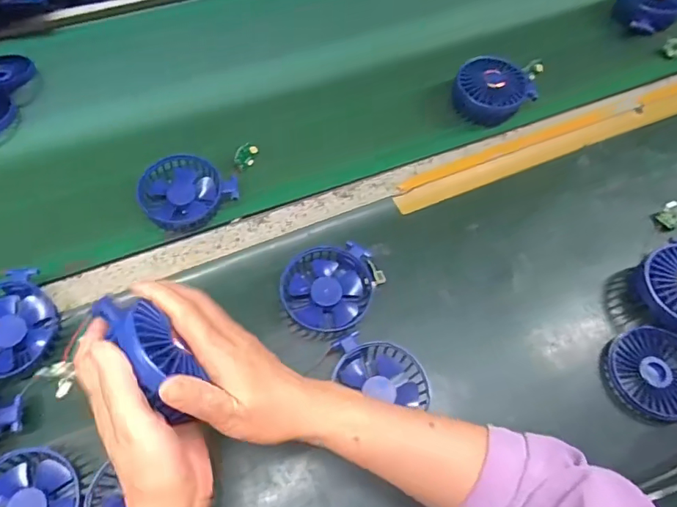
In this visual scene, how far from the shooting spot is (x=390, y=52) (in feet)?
2.089

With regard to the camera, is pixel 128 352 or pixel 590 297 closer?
pixel 128 352

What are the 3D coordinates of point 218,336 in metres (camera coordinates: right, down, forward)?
(-0.084, 0.058, 0.335)

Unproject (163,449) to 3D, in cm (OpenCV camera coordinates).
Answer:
(-10.5, 11.8, 28.8)

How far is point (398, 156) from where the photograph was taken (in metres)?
0.642

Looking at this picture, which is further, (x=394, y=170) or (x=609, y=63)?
(x=609, y=63)

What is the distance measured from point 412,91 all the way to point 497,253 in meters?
0.231

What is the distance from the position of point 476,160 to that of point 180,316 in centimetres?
41.0

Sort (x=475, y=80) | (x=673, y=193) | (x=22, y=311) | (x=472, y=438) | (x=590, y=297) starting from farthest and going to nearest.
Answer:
(x=673, y=193), (x=475, y=80), (x=590, y=297), (x=22, y=311), (x=472, y=438)

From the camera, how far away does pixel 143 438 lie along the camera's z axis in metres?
0.284

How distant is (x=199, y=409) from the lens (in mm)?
298

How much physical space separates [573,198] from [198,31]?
1.781 ft

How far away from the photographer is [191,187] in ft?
1.771

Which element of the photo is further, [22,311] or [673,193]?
[673,193]

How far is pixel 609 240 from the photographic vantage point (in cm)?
54.5

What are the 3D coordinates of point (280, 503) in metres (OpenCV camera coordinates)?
(-0.051, 0.218, 0.421)

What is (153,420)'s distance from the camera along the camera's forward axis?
0.291 m

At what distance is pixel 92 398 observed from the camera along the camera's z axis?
311 mm

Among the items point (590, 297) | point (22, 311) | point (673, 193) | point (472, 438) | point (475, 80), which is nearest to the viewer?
point (472, 438)

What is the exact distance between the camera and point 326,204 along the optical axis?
1.809ft

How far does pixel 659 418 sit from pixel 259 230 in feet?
1.409

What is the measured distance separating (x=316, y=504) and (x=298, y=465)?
0.114 ft

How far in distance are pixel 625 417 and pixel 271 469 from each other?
1.113 ft
